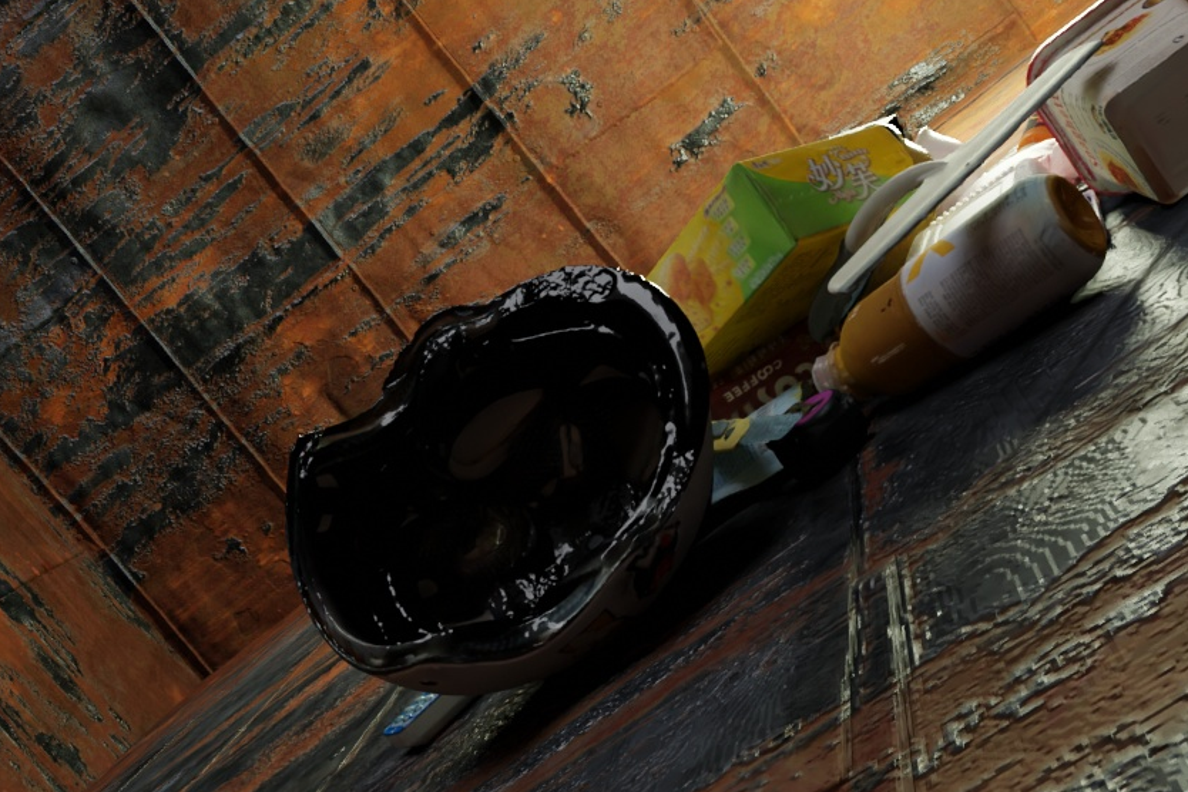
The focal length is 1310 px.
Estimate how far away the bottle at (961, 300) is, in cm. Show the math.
Endpoints: (815, 380), (1091, 203)
Actual span: about 19.1 cm
Span in pixels = sqrt((1091 - 815)^2 + (380 - 203)^2) = 328 px
Distance = focal length * actual span / span in pixels = 1310 * 19.1 / 328 = 76.3 cm
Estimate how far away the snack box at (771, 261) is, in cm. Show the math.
Endpoints: (897, 123), (707, 365)
Actual span: about 21.7 cm
Span in pixels = sqrt((897 - 707)^2 + (365 - 123)^2) = 308 px
Distance = focal length * actual span / span in pixels = 1310 * 21.7 / 308 = 92.3 cm
